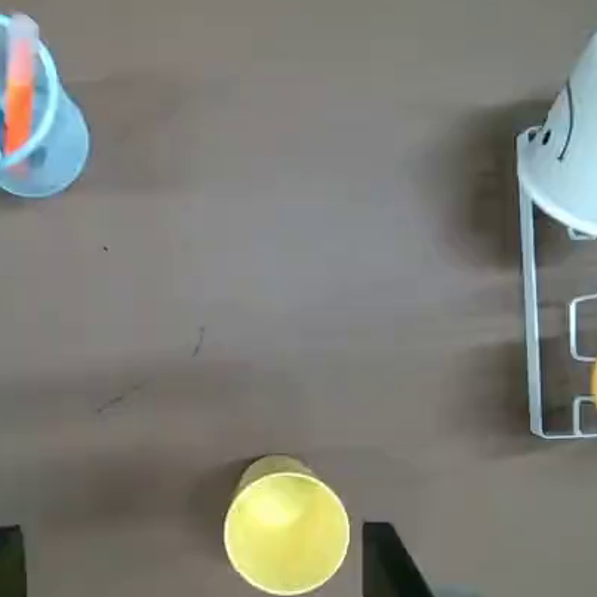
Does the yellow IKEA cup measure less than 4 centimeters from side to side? No
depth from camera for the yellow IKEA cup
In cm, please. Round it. 40 centimeters
